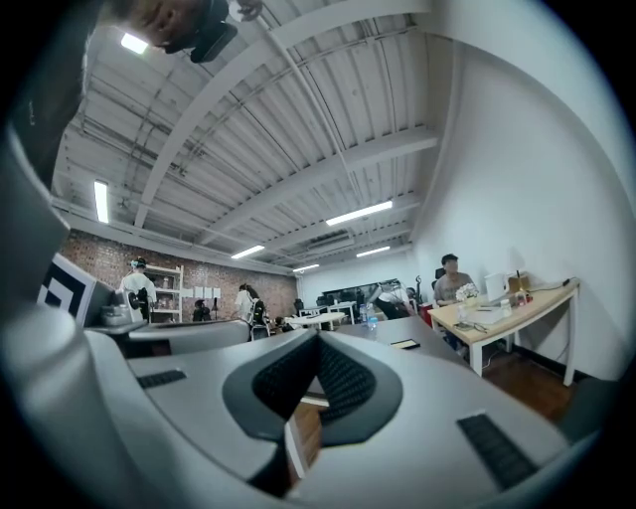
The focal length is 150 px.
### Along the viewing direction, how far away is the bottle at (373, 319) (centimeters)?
131.6 cm

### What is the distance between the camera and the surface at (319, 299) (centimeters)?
583.1 cm

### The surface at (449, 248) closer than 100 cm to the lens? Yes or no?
no

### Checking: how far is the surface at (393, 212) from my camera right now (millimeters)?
3440 mm

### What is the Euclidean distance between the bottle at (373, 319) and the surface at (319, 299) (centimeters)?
472.1 cm

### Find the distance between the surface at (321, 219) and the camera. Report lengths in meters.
3.925 m

